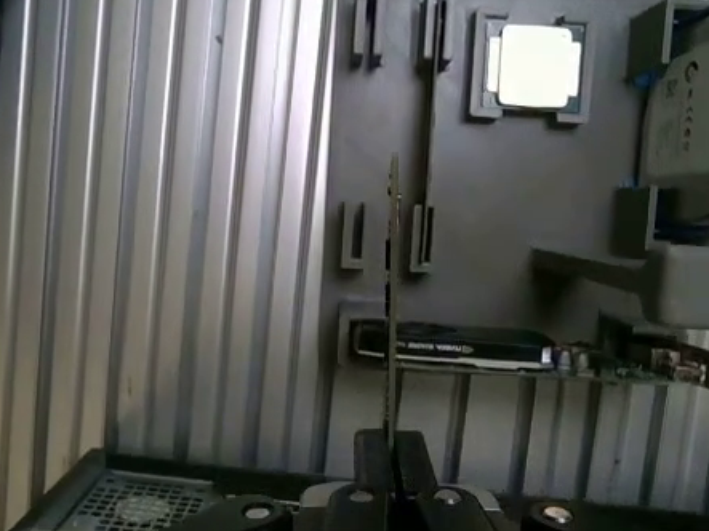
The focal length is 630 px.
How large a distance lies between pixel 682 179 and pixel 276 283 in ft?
0.706

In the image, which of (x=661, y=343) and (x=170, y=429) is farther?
(x=170, y=429)

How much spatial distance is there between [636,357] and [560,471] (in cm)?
9.5

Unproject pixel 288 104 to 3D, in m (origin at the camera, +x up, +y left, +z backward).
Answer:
(0.089, 0.037, -0.349)

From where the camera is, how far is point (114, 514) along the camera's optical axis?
0.304m

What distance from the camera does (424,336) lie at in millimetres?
287

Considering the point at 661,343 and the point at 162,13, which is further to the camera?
the point at 162,13

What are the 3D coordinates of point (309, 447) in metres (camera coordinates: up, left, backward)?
(-0.105, 0.026, -0.363)

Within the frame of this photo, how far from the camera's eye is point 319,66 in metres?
0.348

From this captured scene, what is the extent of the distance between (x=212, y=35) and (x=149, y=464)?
0.243m

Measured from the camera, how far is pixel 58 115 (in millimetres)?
342

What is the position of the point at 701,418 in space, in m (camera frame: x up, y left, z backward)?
(-0.091, -0.207, -0.378)

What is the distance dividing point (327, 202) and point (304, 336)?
7.7 centimetres

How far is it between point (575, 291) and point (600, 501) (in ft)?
0.428

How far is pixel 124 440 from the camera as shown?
35.4 centimetres

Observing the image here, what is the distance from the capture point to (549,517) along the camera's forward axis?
0.102m

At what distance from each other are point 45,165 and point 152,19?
0.100 metres

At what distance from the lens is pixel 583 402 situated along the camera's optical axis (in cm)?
37.3

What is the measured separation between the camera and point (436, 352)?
28.1cm

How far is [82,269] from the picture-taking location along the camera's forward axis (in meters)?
0.346
